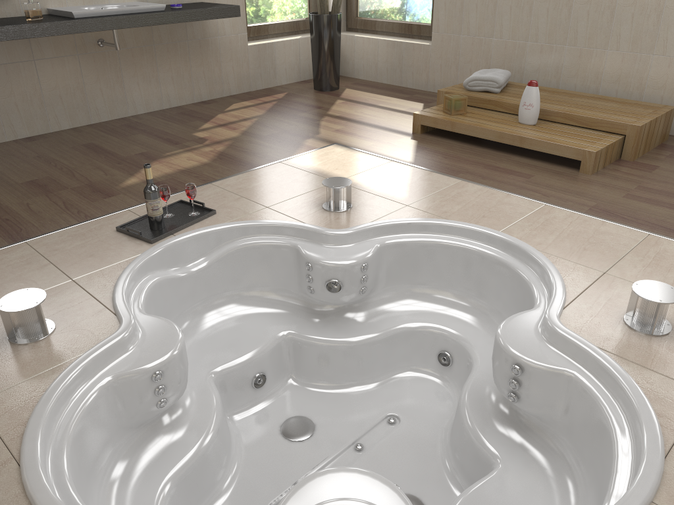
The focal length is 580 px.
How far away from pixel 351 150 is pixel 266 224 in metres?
1.23

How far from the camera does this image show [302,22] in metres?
5.71

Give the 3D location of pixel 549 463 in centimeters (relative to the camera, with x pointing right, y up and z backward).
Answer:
(71, -71, -195)

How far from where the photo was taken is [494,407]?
220 centimetres

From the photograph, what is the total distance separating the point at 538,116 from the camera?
370 centimetres

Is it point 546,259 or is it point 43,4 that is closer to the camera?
point 546,259

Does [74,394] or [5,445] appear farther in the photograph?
[74,394]

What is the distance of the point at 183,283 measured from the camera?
8.59 ft

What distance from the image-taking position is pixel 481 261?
264 cm

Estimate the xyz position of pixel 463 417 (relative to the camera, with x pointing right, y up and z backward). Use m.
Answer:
(0.47, -0.62, -2.20)

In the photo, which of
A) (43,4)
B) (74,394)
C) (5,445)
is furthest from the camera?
(43,4)

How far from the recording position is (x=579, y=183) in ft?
10.5

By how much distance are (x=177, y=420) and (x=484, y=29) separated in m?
3.93

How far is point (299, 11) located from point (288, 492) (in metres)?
5.15

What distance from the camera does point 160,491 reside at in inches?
74.5

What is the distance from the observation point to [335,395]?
264cm

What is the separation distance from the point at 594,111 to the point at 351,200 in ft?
6.07

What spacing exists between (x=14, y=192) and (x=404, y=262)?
214 centimetres

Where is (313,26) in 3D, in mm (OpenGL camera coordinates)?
(-203, 1961, -5064)

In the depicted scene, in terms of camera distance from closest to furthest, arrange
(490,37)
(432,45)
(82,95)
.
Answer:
(82,95) < (490,37) < (432,45)

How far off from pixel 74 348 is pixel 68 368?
0.14m

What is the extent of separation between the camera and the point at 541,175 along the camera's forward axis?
3311mm

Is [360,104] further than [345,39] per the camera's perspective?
No
